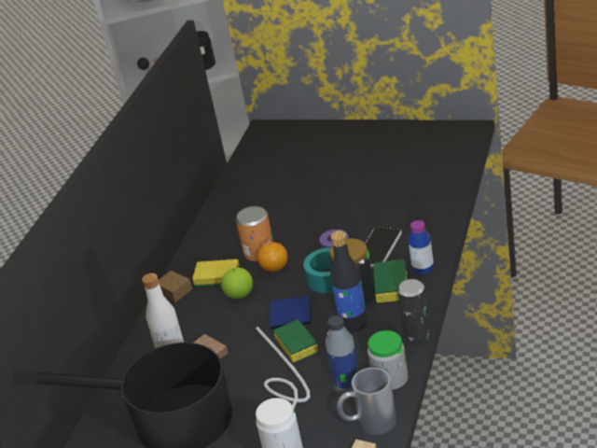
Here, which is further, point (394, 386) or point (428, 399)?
point (428, 399)

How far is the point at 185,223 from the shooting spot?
3.128 m

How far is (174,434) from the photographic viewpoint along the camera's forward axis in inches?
86.76

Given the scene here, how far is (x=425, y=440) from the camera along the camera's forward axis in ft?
10.874

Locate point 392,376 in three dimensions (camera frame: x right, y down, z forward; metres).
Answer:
(0.182, 0.296, 2.262)

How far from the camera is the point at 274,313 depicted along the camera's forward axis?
253.1 centimetres

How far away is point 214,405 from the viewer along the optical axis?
7.269ft

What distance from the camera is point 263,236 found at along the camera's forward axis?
105.15 inches

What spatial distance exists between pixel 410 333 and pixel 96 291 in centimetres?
75.3

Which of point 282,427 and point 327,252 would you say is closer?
point 282,427

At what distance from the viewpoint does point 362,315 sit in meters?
2.436

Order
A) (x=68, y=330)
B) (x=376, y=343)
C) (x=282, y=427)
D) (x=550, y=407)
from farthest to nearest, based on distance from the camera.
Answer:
(x=550, y=407) > (x=68, y=330) > (x=376, y=343) > (x=282, y=427)

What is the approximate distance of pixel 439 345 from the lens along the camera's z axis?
11.729ft

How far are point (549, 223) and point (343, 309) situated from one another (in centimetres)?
181.7

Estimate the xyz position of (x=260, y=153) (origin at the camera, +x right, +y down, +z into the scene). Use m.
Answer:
(-0.100, -0.187, 3.102)

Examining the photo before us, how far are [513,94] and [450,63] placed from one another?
6.189 feet

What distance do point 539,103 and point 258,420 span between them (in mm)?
2941
